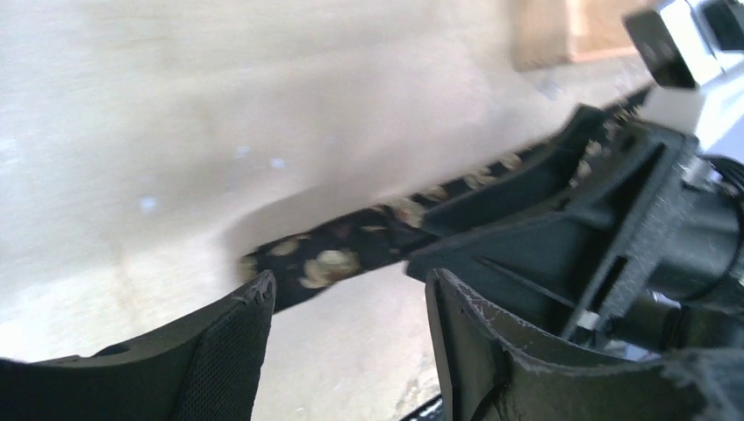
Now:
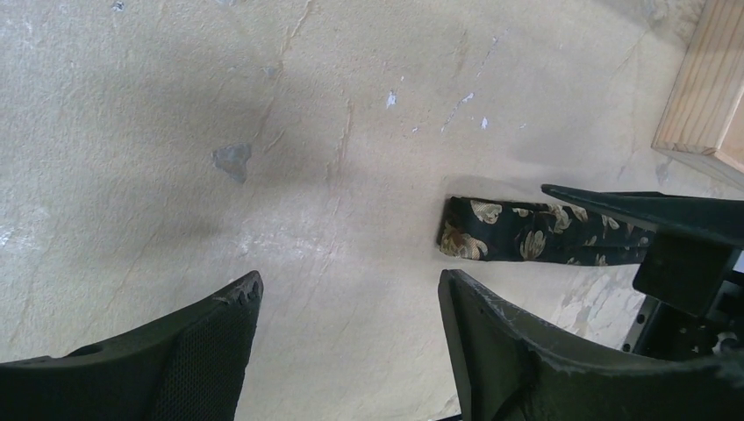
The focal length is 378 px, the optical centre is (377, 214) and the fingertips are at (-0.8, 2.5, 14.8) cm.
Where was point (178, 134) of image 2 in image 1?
out of view
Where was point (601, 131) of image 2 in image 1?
[438, 91]
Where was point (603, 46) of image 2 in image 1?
[387, 14]
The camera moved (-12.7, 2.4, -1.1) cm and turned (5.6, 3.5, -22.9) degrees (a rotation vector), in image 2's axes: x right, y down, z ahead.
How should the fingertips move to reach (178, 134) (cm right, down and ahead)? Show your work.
Same point in image 1: out of view, so can't triangulate
Estimated depth ≈ 15.0 cm
Right of the camera = (x - centre x) × depth / focal length = (178 - 377) × 15.0 / 378 = -7.9 cm
Down from the camera = (y - centre y) × depth / focal length = (134 - 214) × 15.0 / 378 = -3.2 cm
From the fingertips = (right, down, depth) - fingertips = (-7.9, -3.2, 15.0) - (-0.8, 2.5, 14.8) = (-7.1, -5.7, 0.2) cm
Between the fingers? no
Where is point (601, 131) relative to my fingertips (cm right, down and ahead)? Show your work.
Same point in image 1: (438, 91)
Lens distortion: small
Corrected for the turn = (438, 91) rotated by (-5.6, -3.5, 22.9) degrees = (448, 158)
Disparity in x = 448 - 601 = -153 px
Pixels from centre = 448 - 377 = 71 px
Depth = (focal length × move right - pixels from centre × move ahead) / disparity = (378 × (-12.7) - 71 × (-1.1)) / (-153) = (-4800.6 - (-78.1)) / (-153) = -4722.5 / (-153) = 30.9 cm
Right of the camera ≈ 18.5 cm
Down from the camera ≈ -6.8 cm
From the fingertips = (right, down, depth) - fingertips = (18.5, -6.8, 30.9) - (-0.8, 2.5, 14.8) = (19.3, -9.3, 16.1) cm
Between the fingers? no
